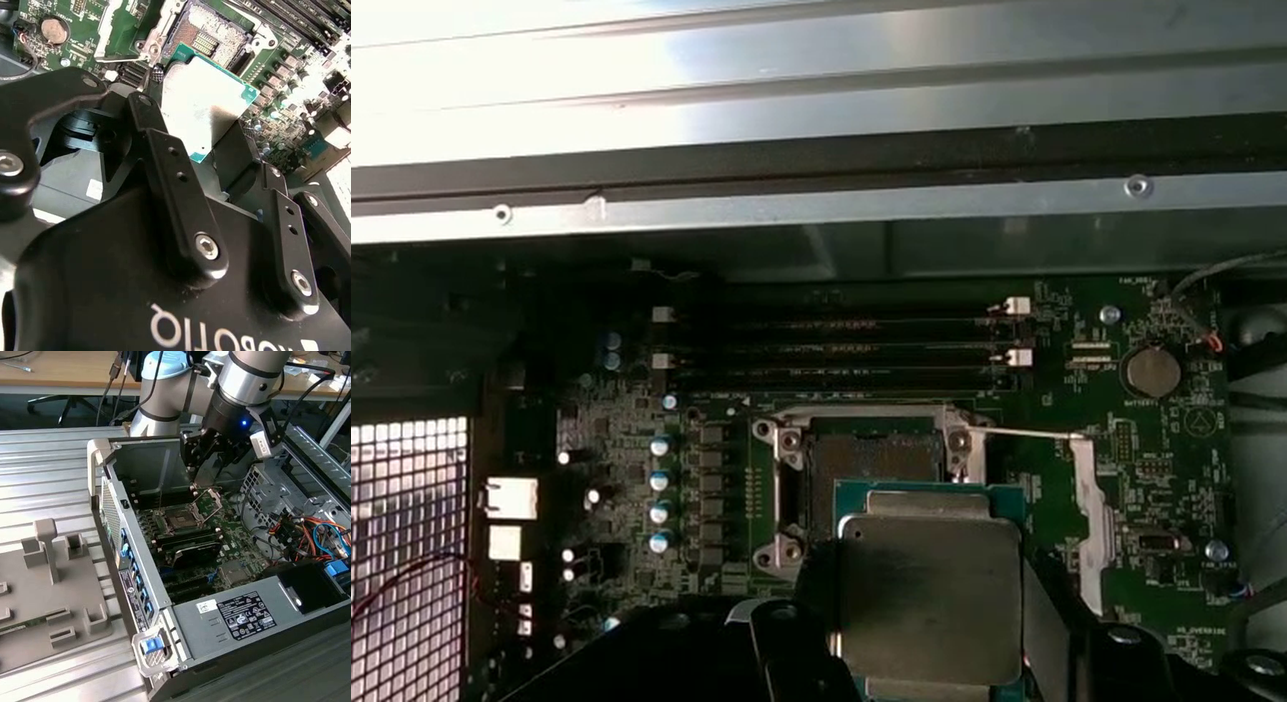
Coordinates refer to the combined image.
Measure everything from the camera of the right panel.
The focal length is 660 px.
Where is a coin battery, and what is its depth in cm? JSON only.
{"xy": [1154, 371], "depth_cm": 25.9}
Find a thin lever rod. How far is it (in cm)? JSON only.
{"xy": [1021, 434], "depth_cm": 26.9}
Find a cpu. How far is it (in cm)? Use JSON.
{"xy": [930, 578], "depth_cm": 14.5}
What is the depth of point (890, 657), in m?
0.144
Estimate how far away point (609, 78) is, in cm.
33.4
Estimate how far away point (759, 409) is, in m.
0.286
